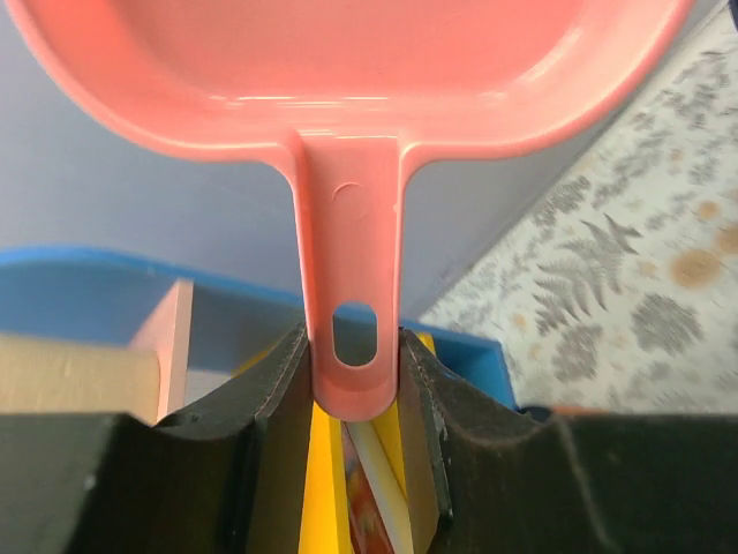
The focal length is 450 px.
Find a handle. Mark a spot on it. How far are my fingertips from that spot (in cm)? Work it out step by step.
Where the fingertips would meet: pixel (355, 336), depth ~ 14.9 cm
Handle: pixel (347, 189), depth ~ 11.3 cm
Ahead = object depth - fingertip depth = 11.3 - 14.9 = -3.6 cm
Right of the fingertips ~ -0.2 cm
Down from the fingertips ~ -4.1 cm
Straight-line distance = sqrt(ahead**2 + right**2 + down**2) = sqrt((-3.6)**2 + (-0.2)**2 + (-4.1)**2) = 5.5 cm
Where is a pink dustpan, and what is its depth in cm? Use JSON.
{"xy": [341, 92], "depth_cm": 12.7}
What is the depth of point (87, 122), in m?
0.399
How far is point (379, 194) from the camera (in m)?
0.113
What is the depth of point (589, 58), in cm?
10.7
